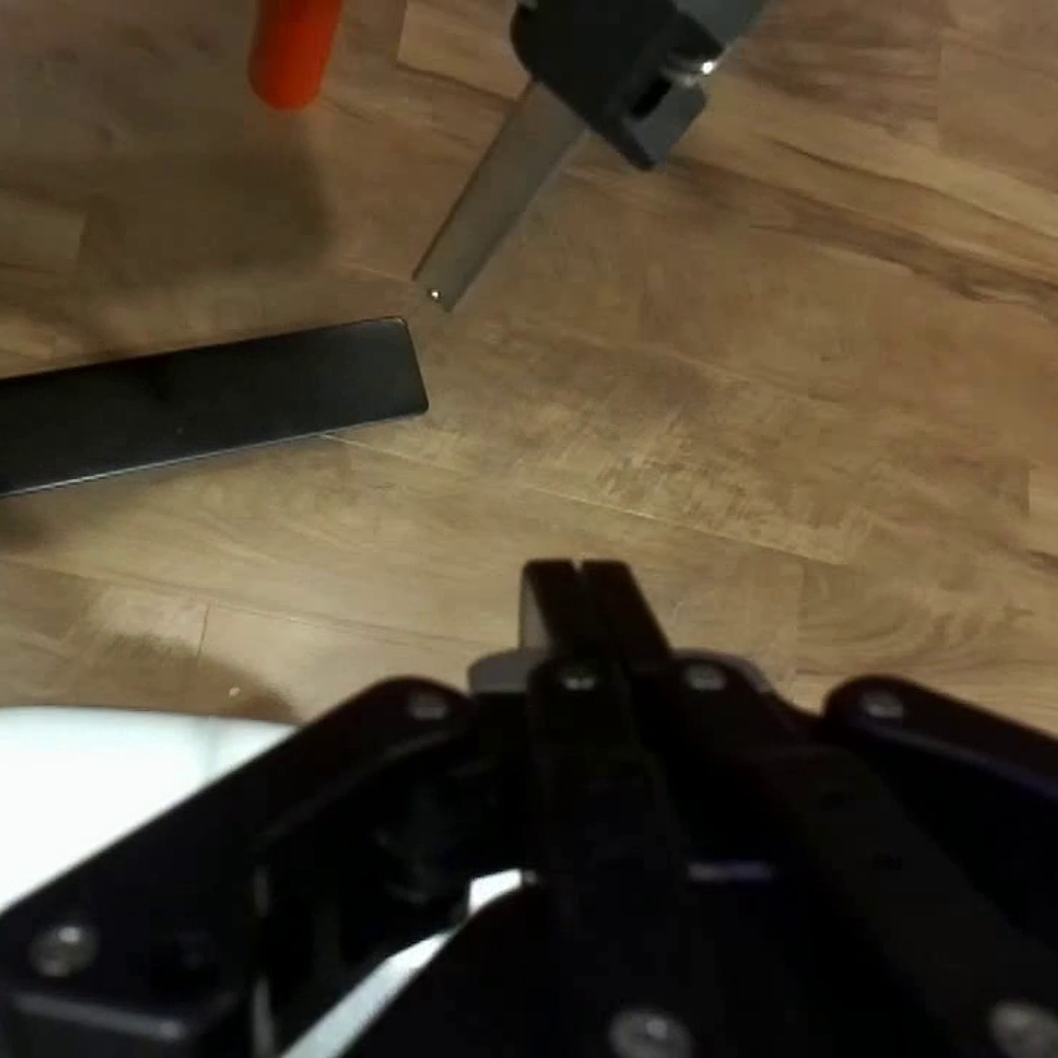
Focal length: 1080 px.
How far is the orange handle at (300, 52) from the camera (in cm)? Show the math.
True span ≈ 6.2 cm
Endpoints: (251, 43), (331, 59)
Span in pixels = sqrt((331 - 251)^2 + (59 - 43)^2) = 82 px
Distance from the camera = focal length * true span / span in pixels = 1080 * 6.2 / 82 = 81.7 cm
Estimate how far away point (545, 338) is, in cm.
91.0
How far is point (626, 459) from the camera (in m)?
0.906
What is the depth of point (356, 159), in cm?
89.9
